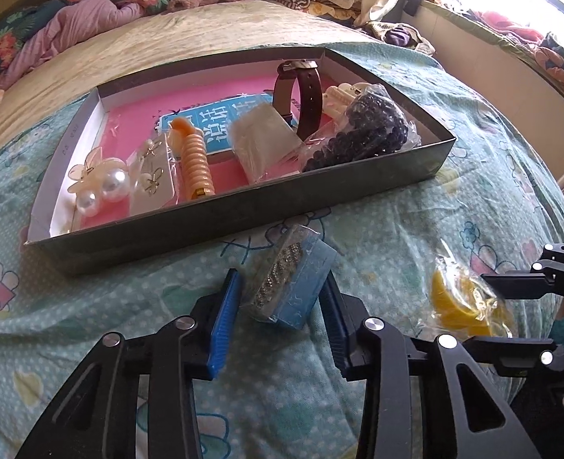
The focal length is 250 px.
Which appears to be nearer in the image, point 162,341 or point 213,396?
point 162,341

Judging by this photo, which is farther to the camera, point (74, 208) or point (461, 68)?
point (461, 68)

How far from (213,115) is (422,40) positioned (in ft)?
5.23

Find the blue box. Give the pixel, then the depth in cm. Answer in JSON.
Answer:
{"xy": [293, 283], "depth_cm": 10.0}

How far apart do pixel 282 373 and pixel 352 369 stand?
0.05 m

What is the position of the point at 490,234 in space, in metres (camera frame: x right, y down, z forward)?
(0.174, 0.007, 0.156)

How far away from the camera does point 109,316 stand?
0.10 m

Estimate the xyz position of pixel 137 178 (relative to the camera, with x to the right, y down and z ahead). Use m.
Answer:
(-0.093, -0.032, 0.140)

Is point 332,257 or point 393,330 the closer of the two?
point 393,330

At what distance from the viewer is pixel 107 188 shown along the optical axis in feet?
0.43

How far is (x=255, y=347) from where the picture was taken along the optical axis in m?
0.11

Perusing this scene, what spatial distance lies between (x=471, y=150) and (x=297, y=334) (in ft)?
0.89

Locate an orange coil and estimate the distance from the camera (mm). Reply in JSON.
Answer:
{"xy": [195, 162], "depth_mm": 148}

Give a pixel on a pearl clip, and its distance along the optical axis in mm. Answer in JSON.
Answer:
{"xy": [99, 181], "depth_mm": 129}

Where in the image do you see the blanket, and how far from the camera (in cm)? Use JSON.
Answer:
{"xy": [116, 303], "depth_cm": 10.1}

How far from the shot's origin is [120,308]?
10.2 centimetres

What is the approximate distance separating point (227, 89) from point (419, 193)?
221 mm

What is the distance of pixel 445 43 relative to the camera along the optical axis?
3.419 ft

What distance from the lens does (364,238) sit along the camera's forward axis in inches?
5.95

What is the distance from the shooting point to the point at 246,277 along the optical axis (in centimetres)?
12.4

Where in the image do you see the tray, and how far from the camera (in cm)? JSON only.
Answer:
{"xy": [238, 209], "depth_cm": 12.2}

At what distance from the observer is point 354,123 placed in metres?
0.13

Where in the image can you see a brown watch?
(299,95)
